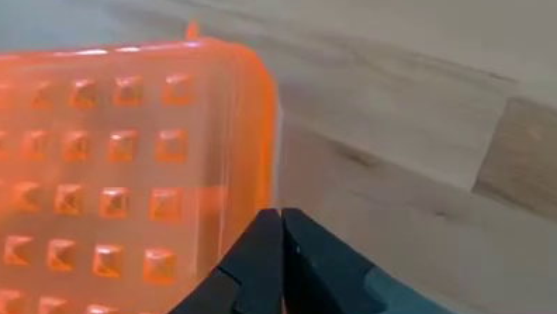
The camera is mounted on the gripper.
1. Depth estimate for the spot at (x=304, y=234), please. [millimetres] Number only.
90
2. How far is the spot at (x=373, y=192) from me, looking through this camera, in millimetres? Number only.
178
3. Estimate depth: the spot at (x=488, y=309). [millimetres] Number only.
162
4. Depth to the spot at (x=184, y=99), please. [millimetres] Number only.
131
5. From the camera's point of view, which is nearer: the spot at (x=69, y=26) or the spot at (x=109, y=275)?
spot at (x=109, y=275)
